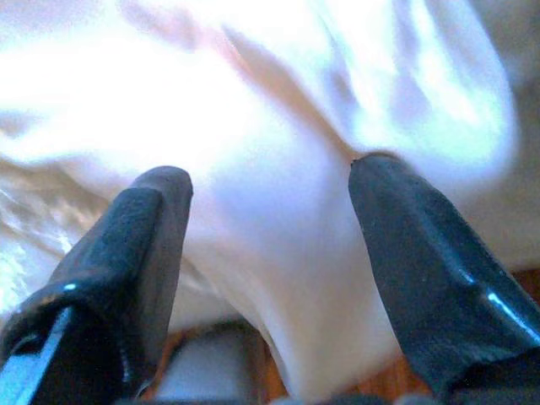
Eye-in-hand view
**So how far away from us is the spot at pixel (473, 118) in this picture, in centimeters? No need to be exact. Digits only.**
10

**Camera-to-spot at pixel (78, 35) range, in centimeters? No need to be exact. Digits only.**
13

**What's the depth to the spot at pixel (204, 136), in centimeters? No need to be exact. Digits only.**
12

